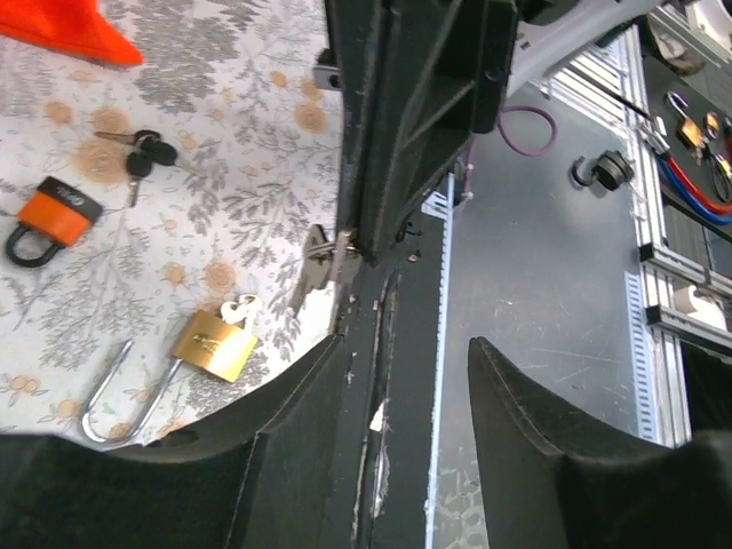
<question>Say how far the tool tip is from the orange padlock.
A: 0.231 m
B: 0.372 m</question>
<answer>B</answer>
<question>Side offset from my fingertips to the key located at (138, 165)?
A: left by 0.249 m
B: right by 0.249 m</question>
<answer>A</answer>
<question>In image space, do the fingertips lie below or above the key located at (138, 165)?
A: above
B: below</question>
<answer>B</answer>
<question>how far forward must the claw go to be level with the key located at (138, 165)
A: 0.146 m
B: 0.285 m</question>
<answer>B</answer>
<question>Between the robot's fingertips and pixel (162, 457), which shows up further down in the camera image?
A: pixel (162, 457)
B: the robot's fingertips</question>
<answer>A</answer>
